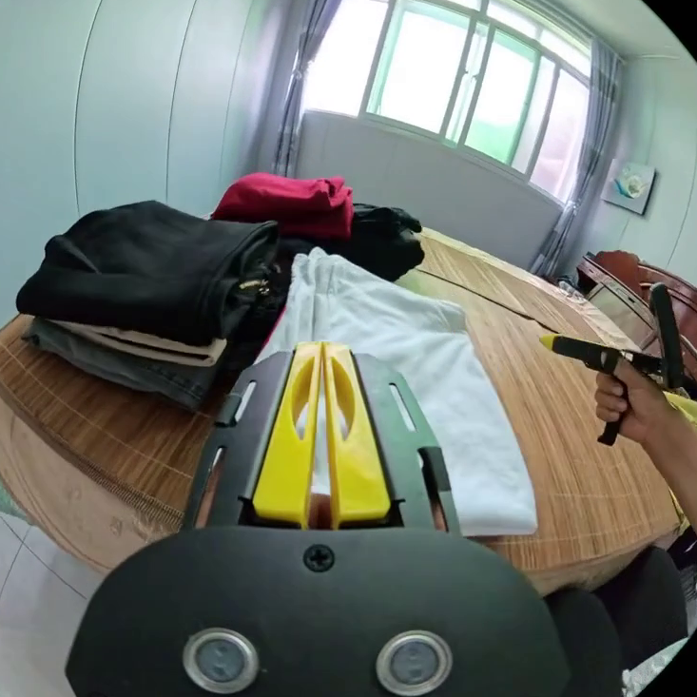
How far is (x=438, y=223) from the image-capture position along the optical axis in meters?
2.591

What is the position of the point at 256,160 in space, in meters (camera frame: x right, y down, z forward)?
(-0.927, -2.013, 2.328)

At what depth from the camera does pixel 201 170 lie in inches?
61.88

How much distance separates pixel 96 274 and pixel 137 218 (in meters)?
0.161

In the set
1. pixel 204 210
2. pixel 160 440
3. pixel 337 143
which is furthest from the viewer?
pixel 337 143

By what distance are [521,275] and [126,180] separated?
2760 mm

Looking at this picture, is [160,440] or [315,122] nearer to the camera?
[160,440]

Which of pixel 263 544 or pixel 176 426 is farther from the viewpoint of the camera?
pixel 176 426

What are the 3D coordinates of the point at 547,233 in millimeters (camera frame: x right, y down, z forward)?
(2345, -1309, 2498)

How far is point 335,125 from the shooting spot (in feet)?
6.895

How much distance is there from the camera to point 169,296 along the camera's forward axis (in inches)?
9.32

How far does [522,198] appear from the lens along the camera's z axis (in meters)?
2.325

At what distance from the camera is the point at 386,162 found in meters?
2.289

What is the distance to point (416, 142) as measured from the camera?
2.143m

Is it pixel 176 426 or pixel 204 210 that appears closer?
pixel 176 426

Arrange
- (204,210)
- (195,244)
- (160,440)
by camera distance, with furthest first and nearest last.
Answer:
(204,210)
(195,244)
(160,440)

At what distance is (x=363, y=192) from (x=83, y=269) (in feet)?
8.982

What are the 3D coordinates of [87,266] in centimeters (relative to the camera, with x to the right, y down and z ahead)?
(-34.6, -11.2, 23.8)

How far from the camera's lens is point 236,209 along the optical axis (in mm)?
697

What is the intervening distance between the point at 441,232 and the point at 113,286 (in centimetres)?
294.3

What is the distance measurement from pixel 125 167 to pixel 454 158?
2.748 meters

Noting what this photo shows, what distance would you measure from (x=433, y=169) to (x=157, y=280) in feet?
9.397

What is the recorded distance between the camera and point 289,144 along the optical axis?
217.9 centimetres
